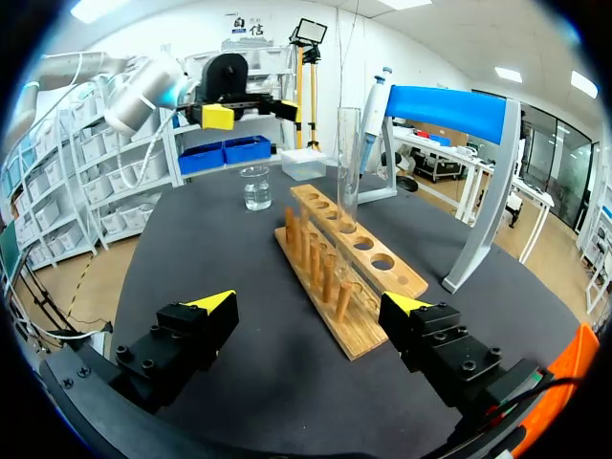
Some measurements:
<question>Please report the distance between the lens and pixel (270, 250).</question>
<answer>32 cm</answer>
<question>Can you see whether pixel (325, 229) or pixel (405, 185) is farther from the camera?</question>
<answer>pixel (405, 185)</answer>
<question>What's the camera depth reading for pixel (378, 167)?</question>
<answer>276 cm</answer>
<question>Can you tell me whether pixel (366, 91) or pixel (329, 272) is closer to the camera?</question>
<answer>pixel (329, 272)</answer>
